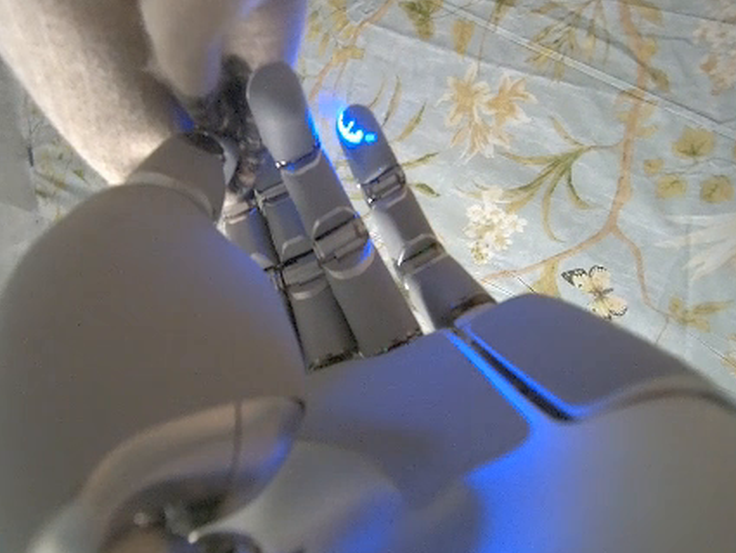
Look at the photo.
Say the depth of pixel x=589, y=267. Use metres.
0.558

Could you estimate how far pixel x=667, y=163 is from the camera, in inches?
19.6

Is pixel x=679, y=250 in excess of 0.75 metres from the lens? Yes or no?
No.

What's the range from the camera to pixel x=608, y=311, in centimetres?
56.8

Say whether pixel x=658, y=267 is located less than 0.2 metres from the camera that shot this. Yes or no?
No.

